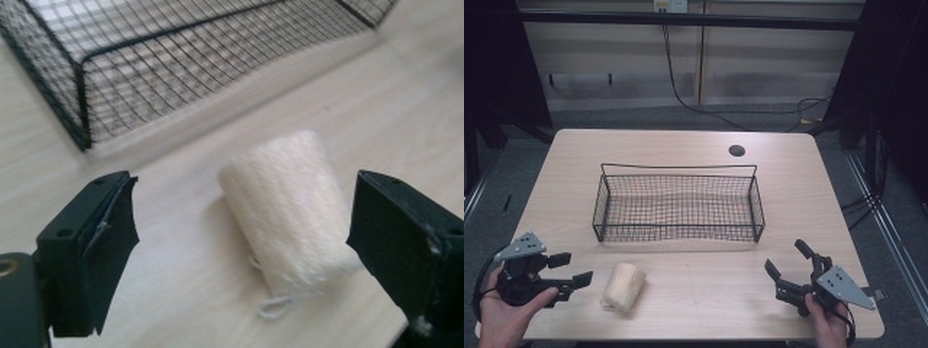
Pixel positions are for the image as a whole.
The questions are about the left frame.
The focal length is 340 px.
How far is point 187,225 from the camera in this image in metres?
0.214

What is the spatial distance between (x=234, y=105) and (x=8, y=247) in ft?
0.614

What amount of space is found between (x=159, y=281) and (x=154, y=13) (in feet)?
0.813

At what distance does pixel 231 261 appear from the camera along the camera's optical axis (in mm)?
209

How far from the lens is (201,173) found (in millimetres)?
237

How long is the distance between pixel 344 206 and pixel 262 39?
224mm

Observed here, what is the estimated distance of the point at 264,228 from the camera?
17.5cm

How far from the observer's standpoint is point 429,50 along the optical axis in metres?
0.415

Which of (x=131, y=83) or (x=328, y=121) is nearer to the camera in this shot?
(x=131, y=83)

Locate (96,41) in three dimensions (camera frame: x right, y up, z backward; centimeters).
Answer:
(-11.3, 11.0, -27.5)

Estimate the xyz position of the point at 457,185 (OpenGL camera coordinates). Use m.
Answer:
(0.191, -0.010, -0.301)

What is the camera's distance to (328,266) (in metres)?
0.161

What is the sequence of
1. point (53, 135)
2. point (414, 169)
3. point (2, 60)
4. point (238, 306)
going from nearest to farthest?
point (238, 306) → point (53, 135) → point (2, 60) → point (414, 169)

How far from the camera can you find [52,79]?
0.789ft

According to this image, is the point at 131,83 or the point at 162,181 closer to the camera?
the point at 162,181

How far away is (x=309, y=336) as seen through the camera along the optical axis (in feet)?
0.652

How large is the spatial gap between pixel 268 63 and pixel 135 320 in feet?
0.814
